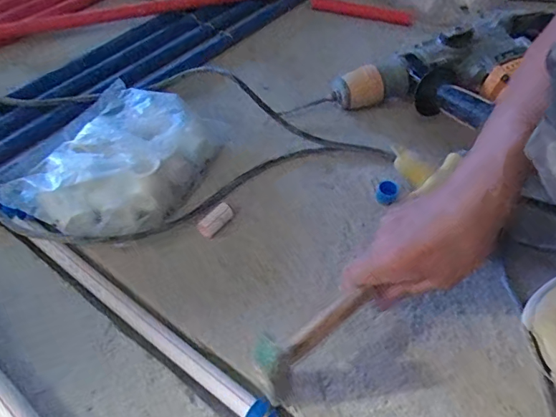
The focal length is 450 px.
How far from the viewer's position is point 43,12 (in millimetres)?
713

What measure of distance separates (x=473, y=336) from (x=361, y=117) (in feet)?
1.069

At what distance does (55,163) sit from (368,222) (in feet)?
1.175

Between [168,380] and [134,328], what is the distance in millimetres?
68

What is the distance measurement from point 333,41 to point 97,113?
16.24 inches

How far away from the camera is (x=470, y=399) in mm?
414

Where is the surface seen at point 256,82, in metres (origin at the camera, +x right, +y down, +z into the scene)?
(-0.031, -0.187, 0.674)

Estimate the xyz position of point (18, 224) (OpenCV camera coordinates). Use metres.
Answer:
(-0.272, 0.017, 0.475)

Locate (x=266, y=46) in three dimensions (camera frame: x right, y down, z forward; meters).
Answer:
(-0.020, -0.269, 0.752)

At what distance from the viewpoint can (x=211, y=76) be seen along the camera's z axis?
0.622m

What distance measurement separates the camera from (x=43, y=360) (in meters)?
0.411

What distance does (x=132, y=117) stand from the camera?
0.542 meters

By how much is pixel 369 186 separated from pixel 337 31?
35.5 centimetres

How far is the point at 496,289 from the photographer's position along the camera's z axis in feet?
1.566

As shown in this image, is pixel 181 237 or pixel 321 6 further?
pixel 321 6

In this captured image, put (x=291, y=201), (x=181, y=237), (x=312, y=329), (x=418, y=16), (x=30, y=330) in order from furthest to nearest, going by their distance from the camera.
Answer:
(x=418, y=16)
(x=291, y=201)
(x=181, y=237)
(x=30, y=330)
(x=312, y=329)

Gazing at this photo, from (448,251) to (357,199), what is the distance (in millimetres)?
188

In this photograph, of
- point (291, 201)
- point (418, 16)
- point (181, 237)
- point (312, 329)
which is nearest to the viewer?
point (312, 329)

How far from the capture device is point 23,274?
0.456m

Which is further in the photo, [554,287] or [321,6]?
[321,6]

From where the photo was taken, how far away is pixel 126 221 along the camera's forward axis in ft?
1.553

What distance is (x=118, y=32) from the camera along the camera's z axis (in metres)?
0.699

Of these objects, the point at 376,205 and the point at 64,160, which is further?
the point at 376,205
